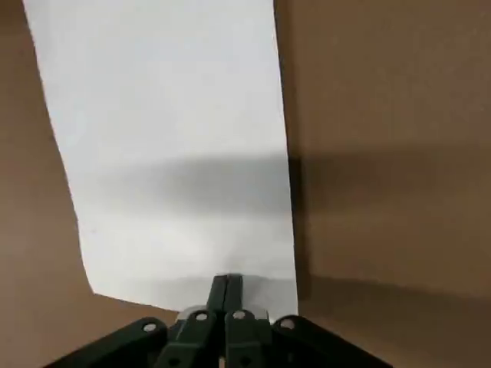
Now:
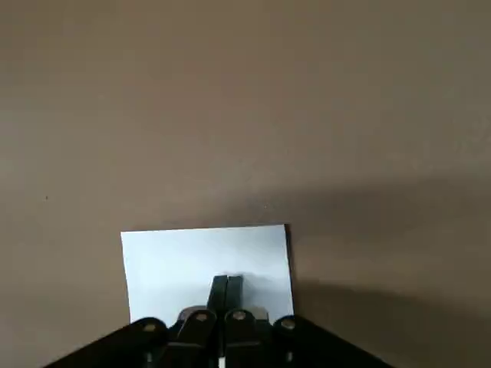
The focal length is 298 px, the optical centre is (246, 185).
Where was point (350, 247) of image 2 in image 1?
out of view
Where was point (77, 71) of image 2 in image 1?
out of view
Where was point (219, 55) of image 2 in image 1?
out of view
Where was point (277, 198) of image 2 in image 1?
out of view
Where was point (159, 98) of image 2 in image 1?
out of view
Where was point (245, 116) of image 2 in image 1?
out of view
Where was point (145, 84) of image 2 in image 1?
out of view
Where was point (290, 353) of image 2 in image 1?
on the gripper
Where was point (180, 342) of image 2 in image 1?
on the gripper
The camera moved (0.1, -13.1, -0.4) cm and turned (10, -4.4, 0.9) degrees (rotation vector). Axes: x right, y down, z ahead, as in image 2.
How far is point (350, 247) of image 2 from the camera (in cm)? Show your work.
In image 1: out of view, so can't triangulate
Depth ≈ 13.6 cm
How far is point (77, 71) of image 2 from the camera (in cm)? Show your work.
In image 1: out of view, so can't triangulate
Depth ≈ 26.7 cm
